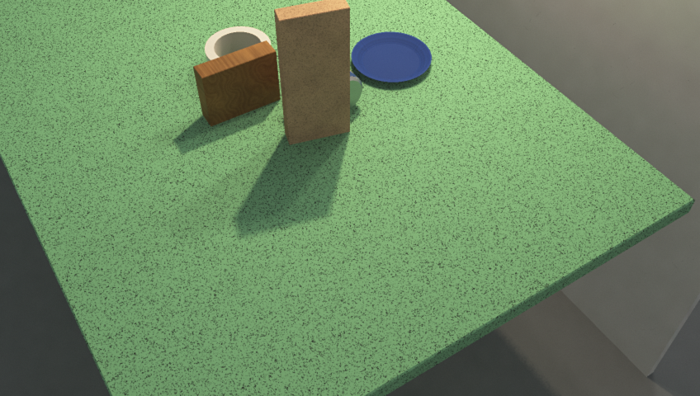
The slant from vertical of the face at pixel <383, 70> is 90°.
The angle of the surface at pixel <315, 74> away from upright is 0°.
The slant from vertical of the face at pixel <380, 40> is 60°.
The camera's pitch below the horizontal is 49°.
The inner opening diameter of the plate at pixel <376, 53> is 127 mm.
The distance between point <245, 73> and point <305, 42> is 156 mm.
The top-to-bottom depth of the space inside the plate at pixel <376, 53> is 10 mm.
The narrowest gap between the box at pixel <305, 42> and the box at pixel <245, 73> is 71 mm.
